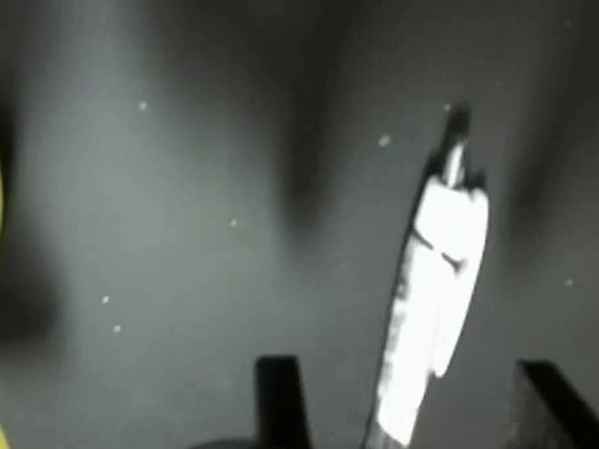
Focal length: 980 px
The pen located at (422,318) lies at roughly 8.2 inches from the camera.
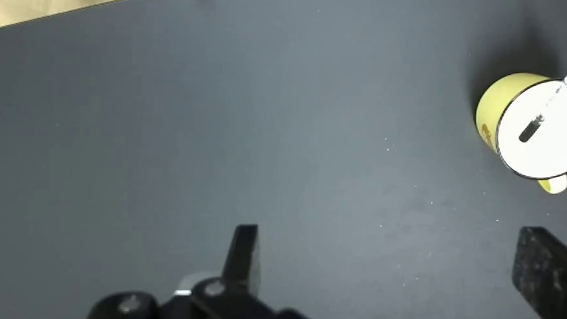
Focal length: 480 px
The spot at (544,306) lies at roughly 5.4 inches from the camera.
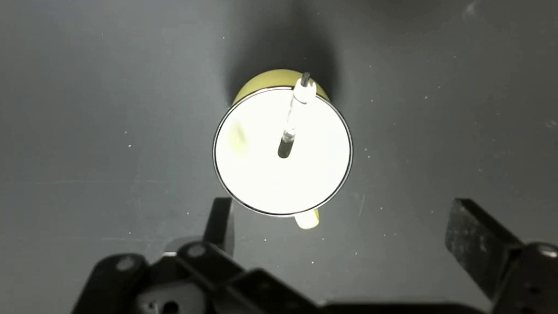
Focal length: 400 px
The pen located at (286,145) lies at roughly 10.8 inches from the camera.
